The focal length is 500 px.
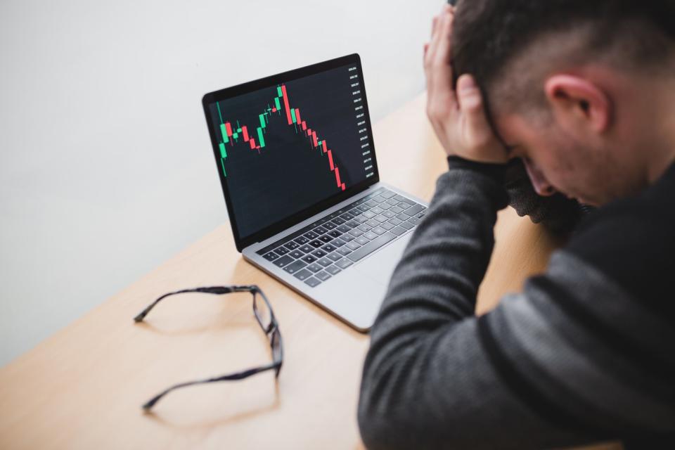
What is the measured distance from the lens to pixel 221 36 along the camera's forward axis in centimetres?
107

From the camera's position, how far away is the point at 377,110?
161cm

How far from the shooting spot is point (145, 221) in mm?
1062

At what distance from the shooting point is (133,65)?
3.05ft

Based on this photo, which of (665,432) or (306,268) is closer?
(665,432)

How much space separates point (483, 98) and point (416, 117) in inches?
31.6

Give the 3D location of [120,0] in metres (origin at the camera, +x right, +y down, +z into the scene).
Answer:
(-0.38, -0.39, 0.87)

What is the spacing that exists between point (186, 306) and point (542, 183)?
534mm

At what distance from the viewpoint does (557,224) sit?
83 cm

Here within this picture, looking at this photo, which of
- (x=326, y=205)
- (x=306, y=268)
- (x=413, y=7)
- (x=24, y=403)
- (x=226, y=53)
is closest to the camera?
(x=24, y=403)

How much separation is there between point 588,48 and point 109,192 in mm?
849

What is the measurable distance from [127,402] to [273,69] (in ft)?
2.81

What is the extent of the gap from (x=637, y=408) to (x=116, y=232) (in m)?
0.93

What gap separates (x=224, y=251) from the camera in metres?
0.89

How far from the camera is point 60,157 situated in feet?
2.88

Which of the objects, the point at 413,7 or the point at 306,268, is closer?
the point at 306,268

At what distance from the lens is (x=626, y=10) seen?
450 millimetres

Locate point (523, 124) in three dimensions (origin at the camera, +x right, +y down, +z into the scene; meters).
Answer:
(0.20, -0.11, 0.55)

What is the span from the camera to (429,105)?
65cm

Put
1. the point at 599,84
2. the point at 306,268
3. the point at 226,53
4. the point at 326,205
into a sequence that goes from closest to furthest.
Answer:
1. the point at 599,84
2. the point at 306,268
3. the point at 326,205
4. the point at 226,53

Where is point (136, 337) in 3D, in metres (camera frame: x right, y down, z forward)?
(-0.28, 0.16, 0.71)

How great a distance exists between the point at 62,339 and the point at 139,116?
1.49 feet

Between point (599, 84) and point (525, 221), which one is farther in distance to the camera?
point (525, 221)
